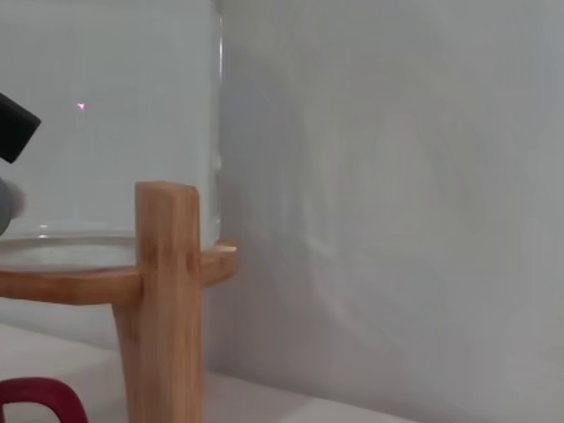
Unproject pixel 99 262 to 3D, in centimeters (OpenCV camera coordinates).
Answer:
(-8.2, 2.3, 36.3)

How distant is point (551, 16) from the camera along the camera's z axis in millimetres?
387

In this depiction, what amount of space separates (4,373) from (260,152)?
0.764 ft

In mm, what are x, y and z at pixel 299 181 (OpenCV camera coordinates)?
(11, -19, 489)

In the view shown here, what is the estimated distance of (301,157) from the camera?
1.592 feet

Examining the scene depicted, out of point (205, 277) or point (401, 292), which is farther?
point (401, 292)

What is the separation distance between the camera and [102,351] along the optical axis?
603 mm

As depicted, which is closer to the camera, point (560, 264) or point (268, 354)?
point (560, 264)

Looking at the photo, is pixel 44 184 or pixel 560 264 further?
pixel 560 264

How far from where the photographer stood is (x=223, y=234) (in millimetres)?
529

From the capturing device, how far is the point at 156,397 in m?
0.358

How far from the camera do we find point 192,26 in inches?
14.74

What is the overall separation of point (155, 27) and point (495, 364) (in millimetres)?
255

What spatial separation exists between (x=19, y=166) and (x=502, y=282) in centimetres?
25.2

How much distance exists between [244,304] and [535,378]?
0.197m

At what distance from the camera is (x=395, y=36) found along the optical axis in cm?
43.7

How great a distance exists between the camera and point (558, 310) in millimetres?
407
